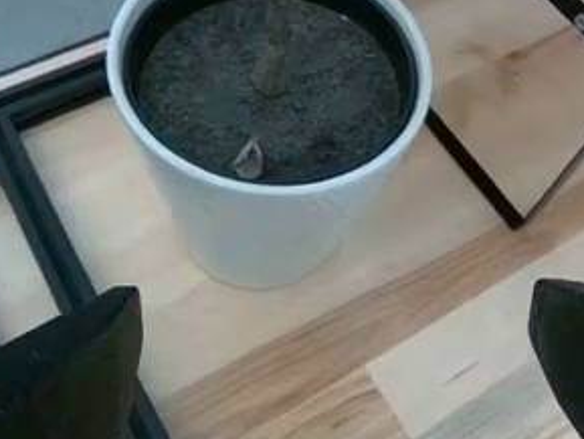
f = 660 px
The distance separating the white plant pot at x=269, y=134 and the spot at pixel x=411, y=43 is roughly seven centimetres.
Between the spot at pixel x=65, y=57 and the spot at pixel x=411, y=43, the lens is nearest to the spot at pixel x=411, y=43.
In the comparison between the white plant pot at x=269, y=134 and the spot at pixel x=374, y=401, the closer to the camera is the white plant pot at x=269, y=134.
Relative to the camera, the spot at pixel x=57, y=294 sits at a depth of thirty-three centimetres.
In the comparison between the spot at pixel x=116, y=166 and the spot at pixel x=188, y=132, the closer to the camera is the spot at pixel x=188, y=132.
